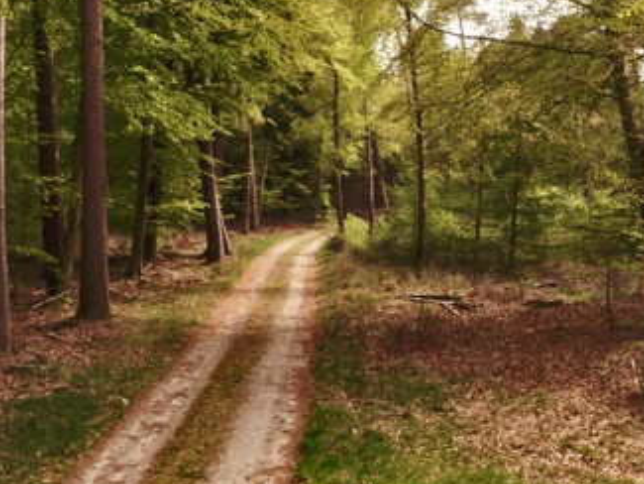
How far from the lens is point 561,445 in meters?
11.8

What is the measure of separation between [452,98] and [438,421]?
786 centimetres

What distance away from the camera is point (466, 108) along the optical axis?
16.7 m

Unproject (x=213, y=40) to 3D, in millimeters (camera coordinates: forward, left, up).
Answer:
(22998, 3326, 6213)

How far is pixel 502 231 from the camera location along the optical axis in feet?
85.6

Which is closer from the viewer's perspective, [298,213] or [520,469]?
[520,469]

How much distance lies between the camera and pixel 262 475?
10725 millimetres

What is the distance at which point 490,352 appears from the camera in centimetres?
1716

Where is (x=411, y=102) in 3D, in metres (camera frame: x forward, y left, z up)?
(19.18, -2.35, 3.66)

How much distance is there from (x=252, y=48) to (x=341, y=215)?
19.8 m

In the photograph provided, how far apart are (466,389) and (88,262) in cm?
964

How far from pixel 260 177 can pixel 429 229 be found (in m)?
26.6

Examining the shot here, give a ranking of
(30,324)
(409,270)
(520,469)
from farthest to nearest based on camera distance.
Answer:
(409,270)
(30,324)
(520,469)

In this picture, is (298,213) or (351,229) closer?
(351,229)

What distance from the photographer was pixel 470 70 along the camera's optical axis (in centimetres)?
1698

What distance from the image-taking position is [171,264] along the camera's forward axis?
102 feet

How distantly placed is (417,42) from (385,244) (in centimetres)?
1208

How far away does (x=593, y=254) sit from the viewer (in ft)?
57.8

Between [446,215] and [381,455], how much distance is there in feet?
57.3

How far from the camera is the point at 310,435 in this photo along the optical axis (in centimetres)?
1213

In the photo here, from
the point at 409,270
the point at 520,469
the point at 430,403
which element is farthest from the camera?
the point at 409,270

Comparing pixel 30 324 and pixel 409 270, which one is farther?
pixel 409 270

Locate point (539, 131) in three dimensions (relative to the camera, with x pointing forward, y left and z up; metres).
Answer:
(16.46, -4.97, 2.50)
